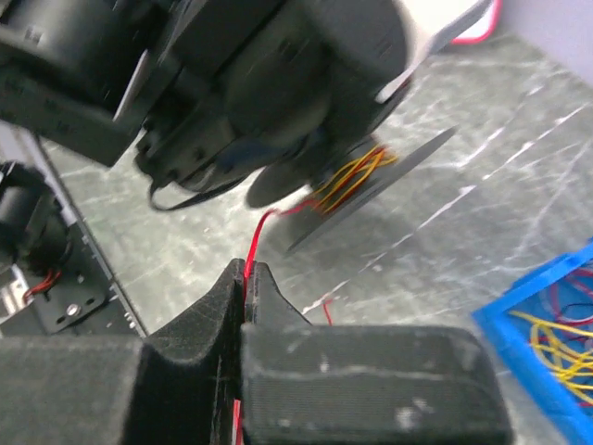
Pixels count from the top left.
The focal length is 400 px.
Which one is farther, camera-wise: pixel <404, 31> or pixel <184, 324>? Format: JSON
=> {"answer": "pixel <404, 31>"}
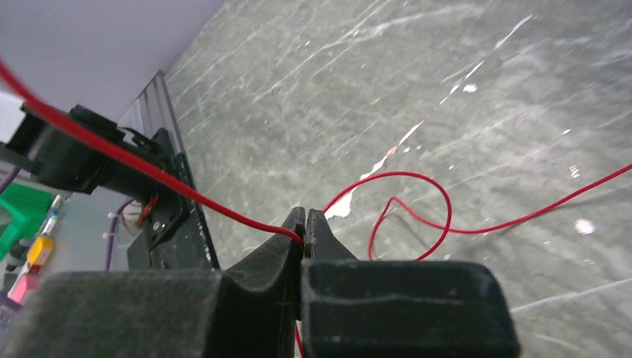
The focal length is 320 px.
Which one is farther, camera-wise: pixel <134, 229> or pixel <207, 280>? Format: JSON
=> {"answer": "pixel <134, 229>"}
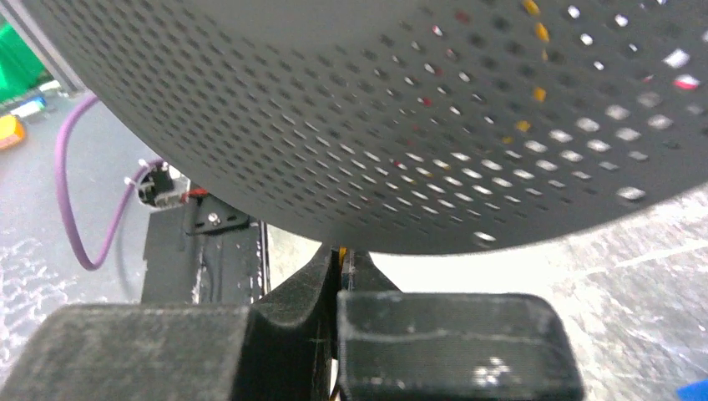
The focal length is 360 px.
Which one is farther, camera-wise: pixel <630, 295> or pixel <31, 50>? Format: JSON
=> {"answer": "pixel <31, 50>"}
